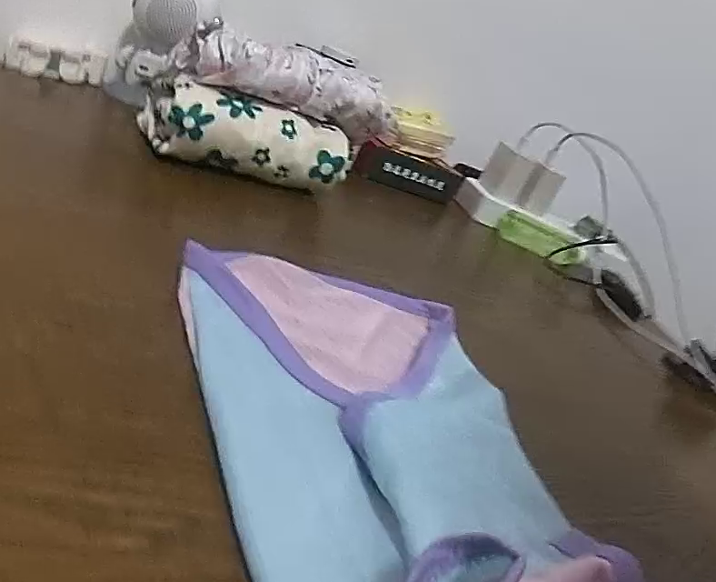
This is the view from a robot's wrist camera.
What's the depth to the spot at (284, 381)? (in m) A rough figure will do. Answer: 0.27 m
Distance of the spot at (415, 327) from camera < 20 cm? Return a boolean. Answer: False
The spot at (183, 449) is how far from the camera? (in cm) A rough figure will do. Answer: 22 cm
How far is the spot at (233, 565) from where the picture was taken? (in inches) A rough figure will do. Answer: 7 in
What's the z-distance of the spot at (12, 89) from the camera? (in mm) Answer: 507 mm
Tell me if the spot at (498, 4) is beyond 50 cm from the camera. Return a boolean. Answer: True
